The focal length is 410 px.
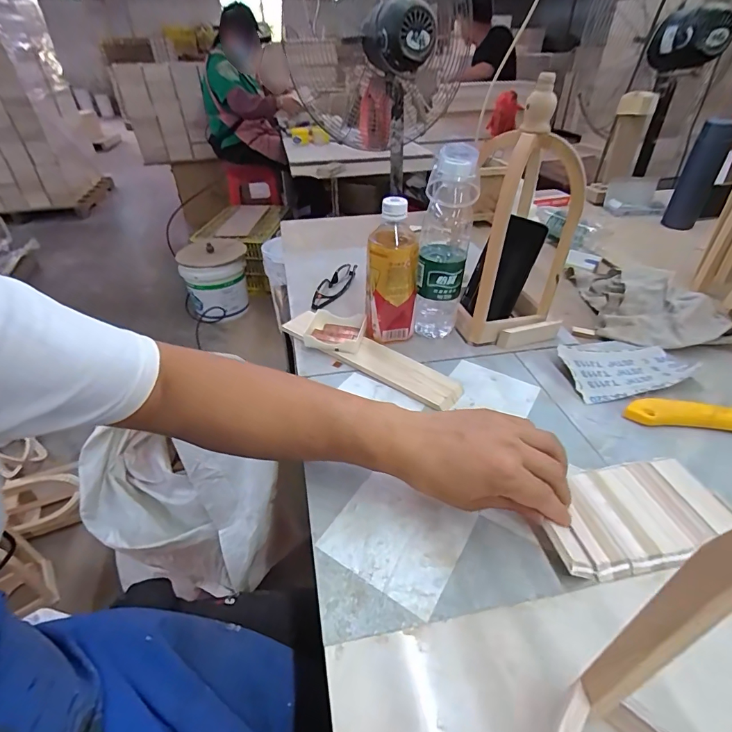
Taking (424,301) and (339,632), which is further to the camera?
(424,301)

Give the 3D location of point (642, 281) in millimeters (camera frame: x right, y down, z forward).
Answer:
(423, -129, 625)

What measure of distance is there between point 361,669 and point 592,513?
0.754ft

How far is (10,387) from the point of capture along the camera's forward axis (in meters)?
0.265

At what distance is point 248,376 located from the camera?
1.210 feet

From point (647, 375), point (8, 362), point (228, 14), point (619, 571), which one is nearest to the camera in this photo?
point (8, 362)

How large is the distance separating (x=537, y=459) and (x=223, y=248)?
1937 mm

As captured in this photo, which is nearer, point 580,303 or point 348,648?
point 348,648

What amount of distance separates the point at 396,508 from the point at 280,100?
7.956 ft

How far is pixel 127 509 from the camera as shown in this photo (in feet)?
2.330

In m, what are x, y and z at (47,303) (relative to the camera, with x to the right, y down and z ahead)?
(-0.230, -0.045, 0.295)

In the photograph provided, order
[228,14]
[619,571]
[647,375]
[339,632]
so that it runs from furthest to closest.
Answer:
[228,14]
[647,375]
[619,571]
[339,632]

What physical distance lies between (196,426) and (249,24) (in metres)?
2.561

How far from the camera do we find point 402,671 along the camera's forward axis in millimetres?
271

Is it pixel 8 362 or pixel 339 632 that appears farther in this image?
pixel 339 632

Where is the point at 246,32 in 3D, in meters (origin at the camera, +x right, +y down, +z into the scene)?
(-0.622, -1.742, 2.127)

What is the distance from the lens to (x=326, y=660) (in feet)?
0.907

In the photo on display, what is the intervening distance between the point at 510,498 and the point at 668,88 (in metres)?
1.493

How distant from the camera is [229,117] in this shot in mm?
2169

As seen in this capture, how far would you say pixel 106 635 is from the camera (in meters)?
0.354

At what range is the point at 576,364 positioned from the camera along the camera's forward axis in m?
0.525

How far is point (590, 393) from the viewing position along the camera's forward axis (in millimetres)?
498

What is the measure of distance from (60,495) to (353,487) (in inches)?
44.97
